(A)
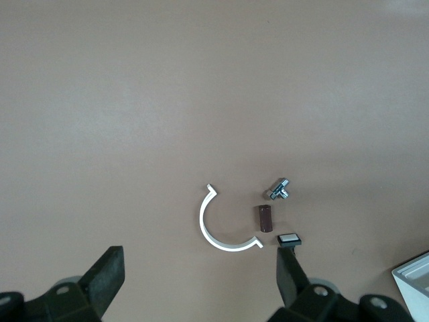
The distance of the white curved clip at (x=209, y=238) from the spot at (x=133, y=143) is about 11.4 inches.
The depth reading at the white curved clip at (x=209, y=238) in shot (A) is 24.5 inches.
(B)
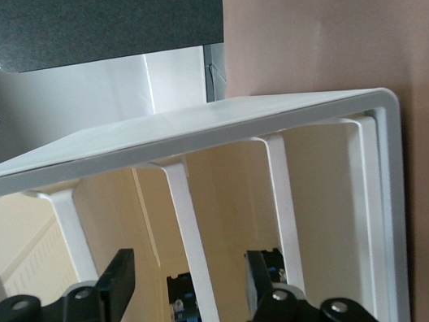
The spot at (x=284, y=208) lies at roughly 8.6 inches from the camera.
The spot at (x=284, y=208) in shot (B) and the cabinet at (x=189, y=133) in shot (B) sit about 3.3 inches from each other.
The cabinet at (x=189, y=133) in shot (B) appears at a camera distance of 7.3 inches.
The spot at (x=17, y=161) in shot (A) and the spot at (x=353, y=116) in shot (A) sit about 31.7 inches from each other.
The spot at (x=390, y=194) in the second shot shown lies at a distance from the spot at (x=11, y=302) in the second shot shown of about 9.0 inches.
